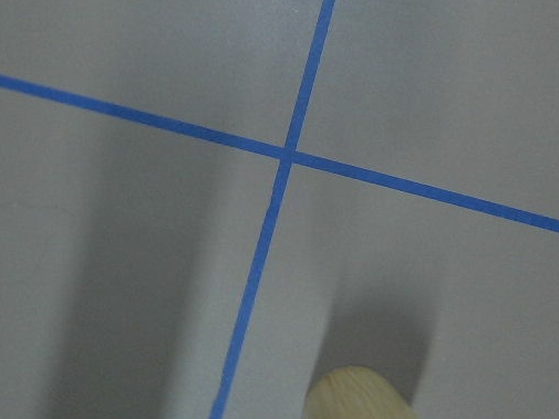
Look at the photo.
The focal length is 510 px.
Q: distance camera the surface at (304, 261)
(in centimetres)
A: The camera is 40.8 cm from the surface at (304, 261).
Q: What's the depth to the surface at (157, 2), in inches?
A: About 15.8 in.
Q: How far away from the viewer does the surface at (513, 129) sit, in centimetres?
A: The surface at (513, 129) sits about 41.7 cm away.
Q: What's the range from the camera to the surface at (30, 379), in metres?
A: Approximately 0.395 m.
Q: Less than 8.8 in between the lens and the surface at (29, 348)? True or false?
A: False
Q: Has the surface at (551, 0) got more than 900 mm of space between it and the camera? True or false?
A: False
